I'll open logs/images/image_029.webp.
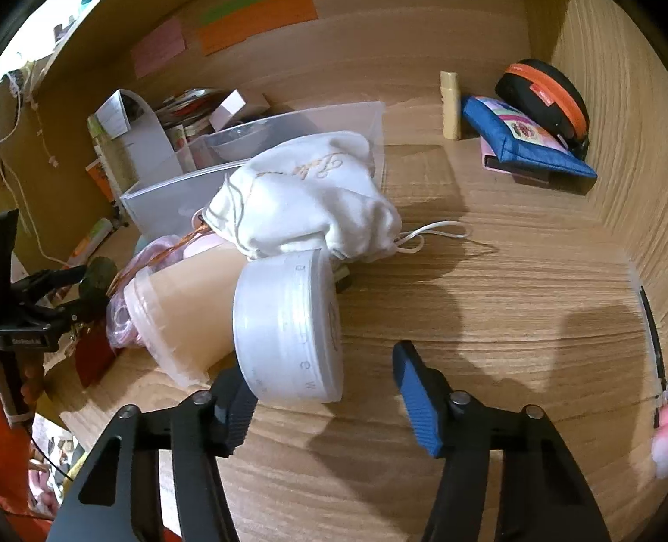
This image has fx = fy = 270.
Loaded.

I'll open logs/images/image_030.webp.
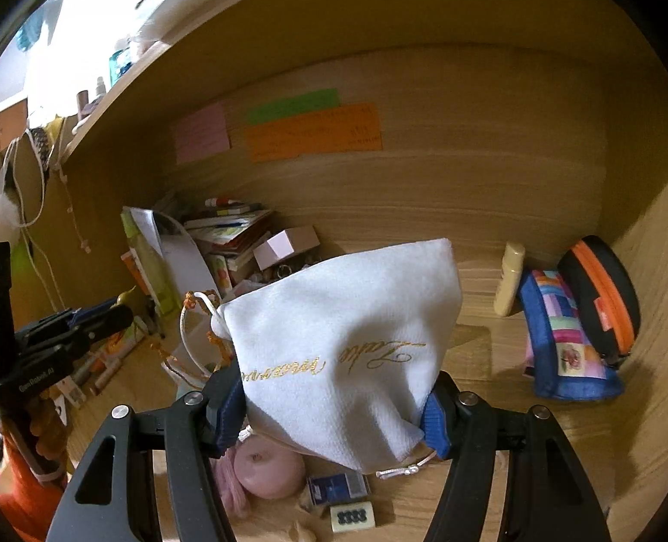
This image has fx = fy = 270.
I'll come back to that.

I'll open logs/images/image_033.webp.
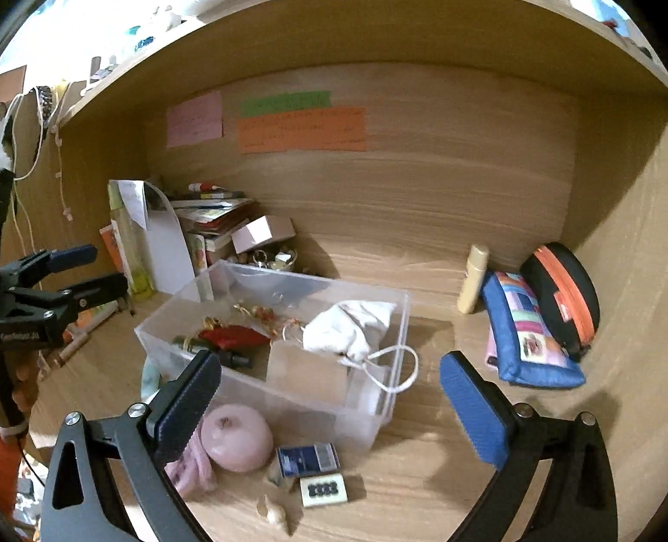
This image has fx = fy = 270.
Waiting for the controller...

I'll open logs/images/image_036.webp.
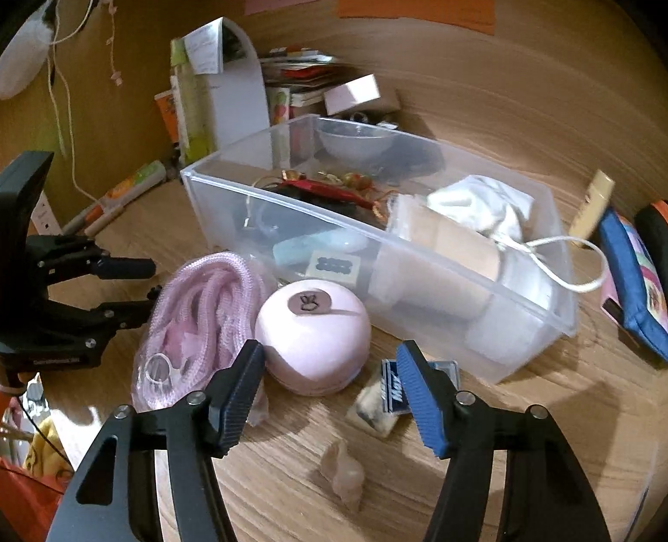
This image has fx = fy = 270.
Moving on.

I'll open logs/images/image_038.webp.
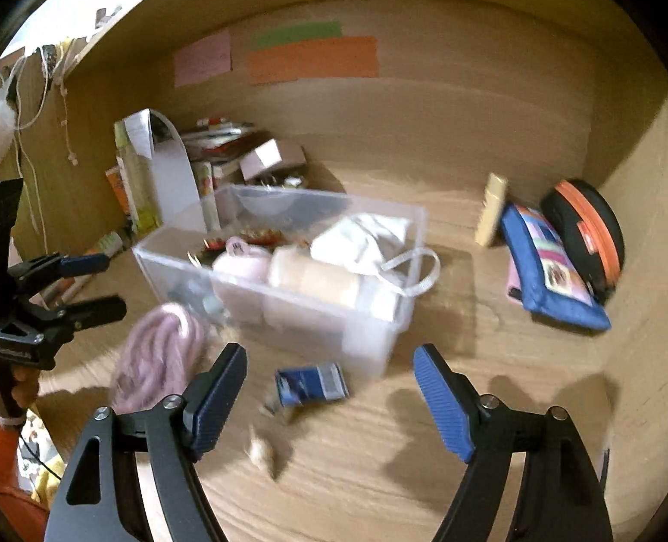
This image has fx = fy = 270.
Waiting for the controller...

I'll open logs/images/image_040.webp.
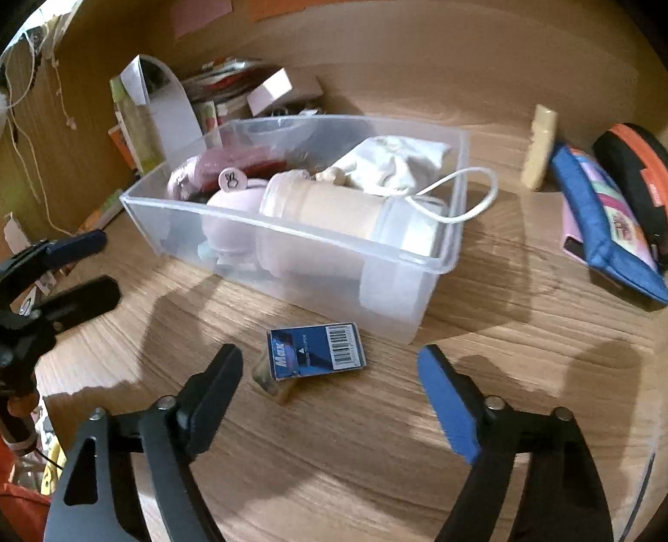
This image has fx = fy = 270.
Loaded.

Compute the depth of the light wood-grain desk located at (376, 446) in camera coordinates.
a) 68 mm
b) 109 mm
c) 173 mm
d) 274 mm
b
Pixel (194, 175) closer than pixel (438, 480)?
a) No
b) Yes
a
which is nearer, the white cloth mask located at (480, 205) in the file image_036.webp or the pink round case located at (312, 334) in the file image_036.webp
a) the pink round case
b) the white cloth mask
a
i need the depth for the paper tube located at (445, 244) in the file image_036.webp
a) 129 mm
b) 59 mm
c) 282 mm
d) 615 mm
a
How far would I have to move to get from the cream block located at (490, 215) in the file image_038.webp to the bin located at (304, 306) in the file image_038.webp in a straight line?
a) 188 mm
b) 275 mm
b
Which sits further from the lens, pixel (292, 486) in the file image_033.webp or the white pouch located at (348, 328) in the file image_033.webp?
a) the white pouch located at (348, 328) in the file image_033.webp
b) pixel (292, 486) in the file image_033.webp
a
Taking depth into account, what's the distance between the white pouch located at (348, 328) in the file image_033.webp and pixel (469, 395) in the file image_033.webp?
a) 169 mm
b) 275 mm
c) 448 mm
a
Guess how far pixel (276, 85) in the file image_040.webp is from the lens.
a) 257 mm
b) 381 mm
a
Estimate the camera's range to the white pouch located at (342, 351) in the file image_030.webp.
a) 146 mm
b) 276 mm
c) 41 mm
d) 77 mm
d
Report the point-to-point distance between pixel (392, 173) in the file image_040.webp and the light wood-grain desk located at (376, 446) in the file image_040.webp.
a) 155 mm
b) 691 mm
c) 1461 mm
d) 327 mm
a
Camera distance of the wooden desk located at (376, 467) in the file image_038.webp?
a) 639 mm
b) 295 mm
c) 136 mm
c
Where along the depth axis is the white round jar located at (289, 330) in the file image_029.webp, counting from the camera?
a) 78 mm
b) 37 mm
a
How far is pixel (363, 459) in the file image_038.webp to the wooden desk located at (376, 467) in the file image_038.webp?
11 mm
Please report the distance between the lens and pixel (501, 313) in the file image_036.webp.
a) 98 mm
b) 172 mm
a
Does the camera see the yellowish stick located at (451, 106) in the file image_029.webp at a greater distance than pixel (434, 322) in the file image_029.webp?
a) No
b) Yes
b
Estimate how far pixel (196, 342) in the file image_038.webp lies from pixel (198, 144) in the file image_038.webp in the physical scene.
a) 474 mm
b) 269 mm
b
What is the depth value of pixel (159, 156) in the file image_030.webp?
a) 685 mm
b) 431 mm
b
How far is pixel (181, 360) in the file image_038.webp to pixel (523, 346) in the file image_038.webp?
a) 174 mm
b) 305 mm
b
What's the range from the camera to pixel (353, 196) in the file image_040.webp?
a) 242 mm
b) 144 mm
b
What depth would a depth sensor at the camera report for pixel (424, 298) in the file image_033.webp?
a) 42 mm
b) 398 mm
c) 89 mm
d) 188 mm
b
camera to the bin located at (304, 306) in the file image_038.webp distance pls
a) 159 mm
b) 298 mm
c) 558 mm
a
